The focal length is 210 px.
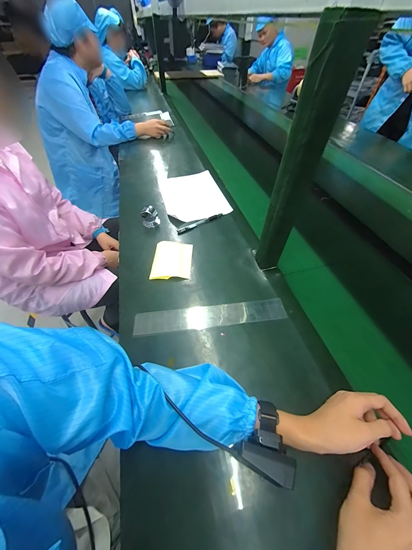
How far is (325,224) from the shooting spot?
0.70m

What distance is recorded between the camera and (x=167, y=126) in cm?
112.6

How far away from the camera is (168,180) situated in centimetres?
85.4

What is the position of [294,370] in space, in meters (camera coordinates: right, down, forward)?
(0.160, 0.173, 0.385)

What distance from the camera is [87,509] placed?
0.36m

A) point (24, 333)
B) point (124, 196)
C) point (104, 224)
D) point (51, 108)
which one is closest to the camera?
point (24, 333)

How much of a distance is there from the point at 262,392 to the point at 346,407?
122mm

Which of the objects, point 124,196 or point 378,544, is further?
point 124,196

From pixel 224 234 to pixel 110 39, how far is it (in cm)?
253.2

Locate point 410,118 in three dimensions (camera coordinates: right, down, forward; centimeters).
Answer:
(146.5, -112.1, 152.4)

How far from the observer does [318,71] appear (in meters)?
0.26

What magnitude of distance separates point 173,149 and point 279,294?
922mm

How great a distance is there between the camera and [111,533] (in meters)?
0.36

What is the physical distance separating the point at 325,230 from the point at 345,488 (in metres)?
0.64

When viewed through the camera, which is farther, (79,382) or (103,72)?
(103,72)

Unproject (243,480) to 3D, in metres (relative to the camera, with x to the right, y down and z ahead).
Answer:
(0.061, 0.329, 0.342)

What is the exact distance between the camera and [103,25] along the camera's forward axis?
1.81 meters

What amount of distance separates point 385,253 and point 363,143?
1.65 m

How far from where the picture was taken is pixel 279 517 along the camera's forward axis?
295 millimetres

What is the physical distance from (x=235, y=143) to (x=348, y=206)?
1237 mm

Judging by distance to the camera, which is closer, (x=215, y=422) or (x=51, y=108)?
(x=215, y=422)

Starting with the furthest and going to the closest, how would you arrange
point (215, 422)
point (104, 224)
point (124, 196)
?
1. point (104, 224)
2. point (124, 196)
3. point (215, 422)

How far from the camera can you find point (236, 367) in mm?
391
